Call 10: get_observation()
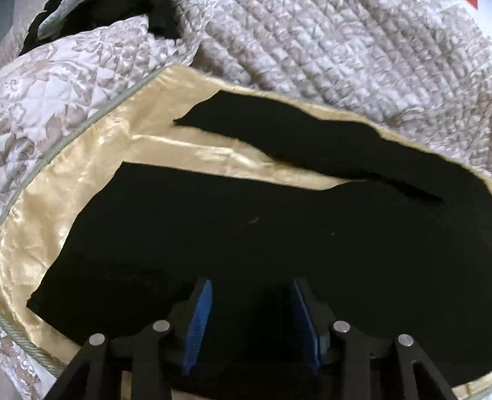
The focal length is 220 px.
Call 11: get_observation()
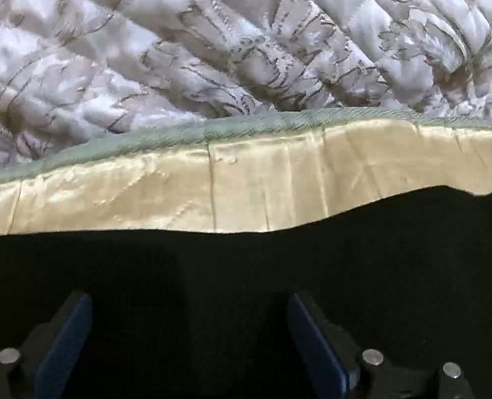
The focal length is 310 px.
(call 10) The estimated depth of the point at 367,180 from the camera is twenty-two centimetres.
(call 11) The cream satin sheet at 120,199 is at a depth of thirteen centimetres.
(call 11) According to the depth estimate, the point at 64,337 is seven centimetres from the camera.
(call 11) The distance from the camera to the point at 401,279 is eleven centimetres.
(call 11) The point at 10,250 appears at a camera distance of eleven centimetres.
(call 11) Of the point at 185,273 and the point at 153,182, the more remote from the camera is the point at 153,182.
